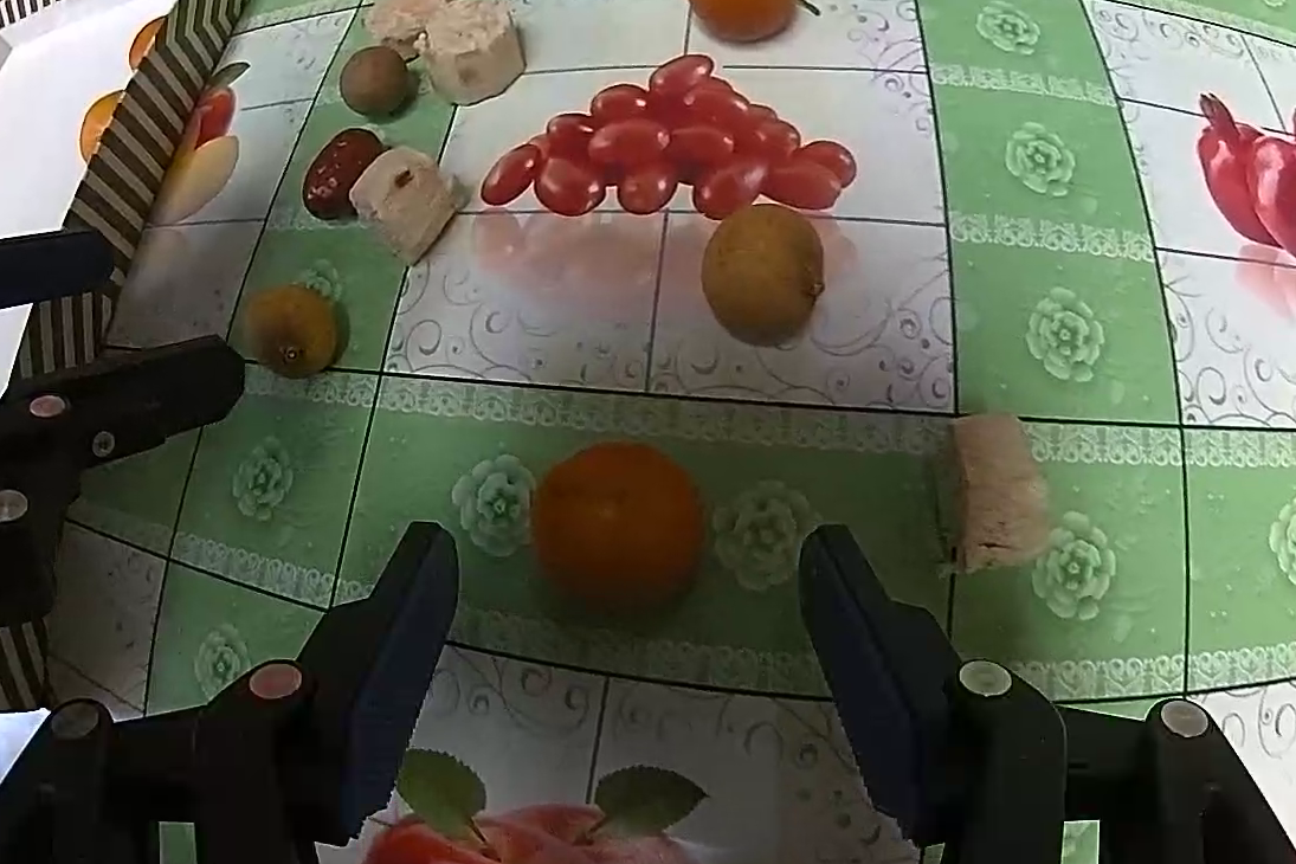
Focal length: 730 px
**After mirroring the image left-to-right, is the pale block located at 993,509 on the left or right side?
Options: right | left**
left

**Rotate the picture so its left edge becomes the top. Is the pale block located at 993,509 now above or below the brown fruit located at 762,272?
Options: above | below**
below

